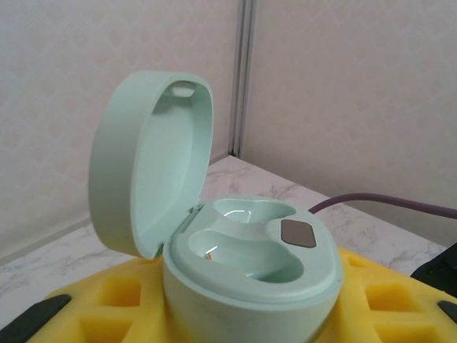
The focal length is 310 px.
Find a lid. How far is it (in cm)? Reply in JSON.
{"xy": [124, 208], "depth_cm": 5.6}
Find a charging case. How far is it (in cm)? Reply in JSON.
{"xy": [260, 249], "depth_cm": 7.1}
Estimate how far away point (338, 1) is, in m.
0.673
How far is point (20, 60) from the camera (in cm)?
43.8
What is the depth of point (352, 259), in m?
0.079
